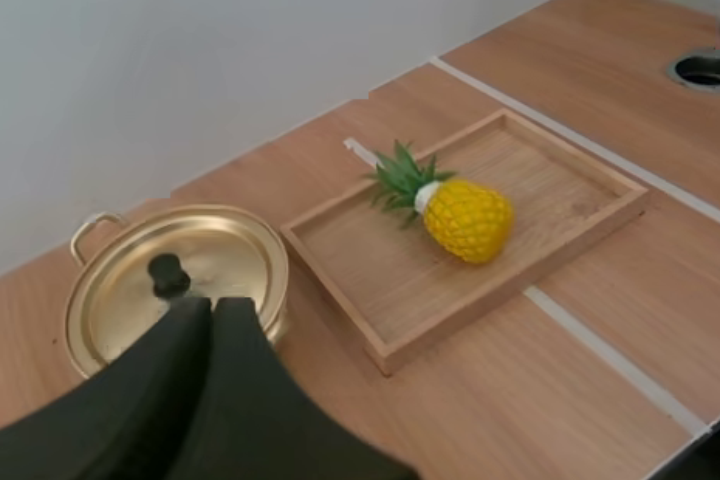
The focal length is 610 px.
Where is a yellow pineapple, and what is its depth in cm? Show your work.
Position in the image: (466, 216)
Endpoints: (377, 169), (505, 239)
Apparent span = √((505 - 377)² + (239 - 169)²) = 146 px
Real span ≈ 11.5 cm
Depth = focal length × real span / apparent span = 610 × 11.5 / 146 = 48.0 cm
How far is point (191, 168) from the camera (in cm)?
63.7
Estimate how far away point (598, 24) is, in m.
0.71
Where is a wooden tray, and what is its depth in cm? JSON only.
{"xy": [401, 288], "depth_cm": 47.3}
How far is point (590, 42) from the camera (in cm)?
68.7
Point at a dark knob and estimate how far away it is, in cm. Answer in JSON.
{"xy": [171, 281], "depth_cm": 41.5}
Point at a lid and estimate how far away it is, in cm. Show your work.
Position in the image: (212, 251)
Endpoints: (70, 304), (287, 260)
Apparent span = √((287 - 70)² + (304 - 260)²) = 221 px
Real span ≈ 16.5 cm
Depth = focal length × real span / apparent span = 610 × 16.5 / 221 = 45.5 cm
